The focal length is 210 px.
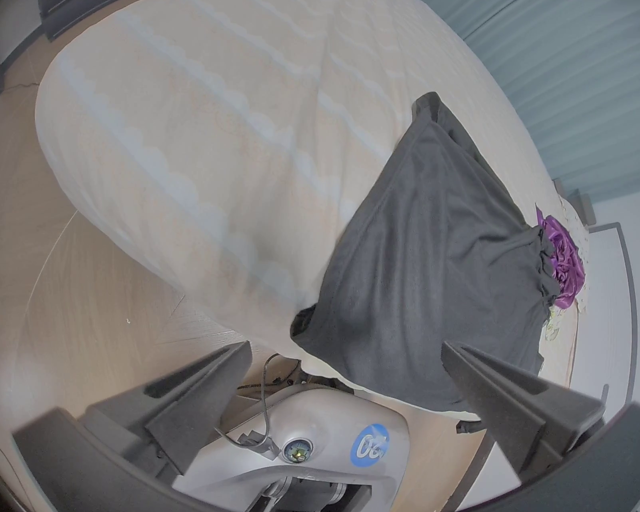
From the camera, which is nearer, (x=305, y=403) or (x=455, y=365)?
(x=455, y=365)

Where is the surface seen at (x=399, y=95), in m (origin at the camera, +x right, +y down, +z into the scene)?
(0.097, -0.205, 0.208)

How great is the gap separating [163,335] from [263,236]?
51.3 centimetres

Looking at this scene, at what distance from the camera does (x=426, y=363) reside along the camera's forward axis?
0.16 m

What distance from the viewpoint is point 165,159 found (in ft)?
0.36

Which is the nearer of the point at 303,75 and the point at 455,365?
the point at 455,365

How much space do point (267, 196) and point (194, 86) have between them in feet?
0.36

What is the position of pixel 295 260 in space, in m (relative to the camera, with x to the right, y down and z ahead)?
(-0.017, 0.003, 0.139)

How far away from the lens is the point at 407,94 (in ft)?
0.70

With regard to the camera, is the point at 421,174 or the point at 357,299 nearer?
the point at 357,299

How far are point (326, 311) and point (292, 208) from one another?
0.07m

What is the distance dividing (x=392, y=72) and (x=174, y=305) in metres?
0.64

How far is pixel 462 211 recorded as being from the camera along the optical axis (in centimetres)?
20.9

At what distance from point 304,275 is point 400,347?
0.323 feet

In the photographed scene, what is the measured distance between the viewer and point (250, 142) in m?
0.13

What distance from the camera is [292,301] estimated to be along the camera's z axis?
13.8 centimetres

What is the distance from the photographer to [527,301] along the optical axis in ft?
0.93

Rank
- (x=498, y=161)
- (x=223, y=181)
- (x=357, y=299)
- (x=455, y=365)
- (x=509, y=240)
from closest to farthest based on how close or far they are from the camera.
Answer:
(x=455, y=365) < (x=223, y=181) < (x=357, y=299) < (x=509, y=240) < (x=498, y=161)

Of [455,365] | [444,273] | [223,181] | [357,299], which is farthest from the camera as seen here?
[444,273]

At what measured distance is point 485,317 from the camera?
0.680 ft

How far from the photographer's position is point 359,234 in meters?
0.16

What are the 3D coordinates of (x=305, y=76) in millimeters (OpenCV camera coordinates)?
(-18, -165, 154)

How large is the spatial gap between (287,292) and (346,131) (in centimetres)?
14.5
